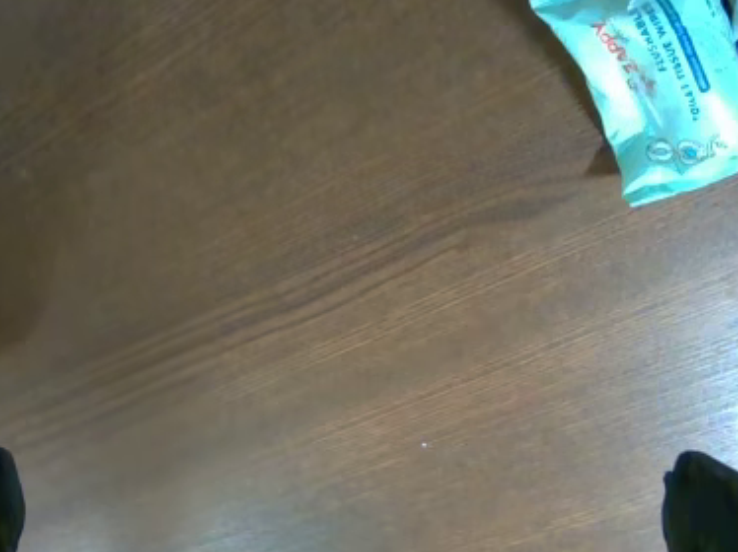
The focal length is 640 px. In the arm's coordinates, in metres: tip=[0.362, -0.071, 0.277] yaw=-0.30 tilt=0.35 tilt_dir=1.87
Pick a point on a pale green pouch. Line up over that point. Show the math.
Pale green pouch: at (638, 18)
Going straight down, the gripper lands at: (437, 244)
Gap right in the picture: about 0.089 m
Gap up in the picture: about 0.111 m
Picture right, in the arm's axes = (cos(yaw), sin(yaw)) = (cos(-0.30), sin(-0.30)) = (0.955, -0.296)
Picture up, in the arm's axes = (-sin(yaw), cos(yaw)) = (0.296, 0.955)
Move = gap right * picture right + gap up * picture up = 0.089 * (0.955, -0.296) + 0.111 * (0.296, 0.955) = (0.118, 0.080) m
Goal = tip + move = (0.362, -0.071) + (0.118, 0.080) = (0.480, 0.009) m
Length of the move = sqrt(0.118^2 + 0.080^2) = 0.143 m
Lined up already (within 0.02 m)? 0.143 >= 0.02, so no
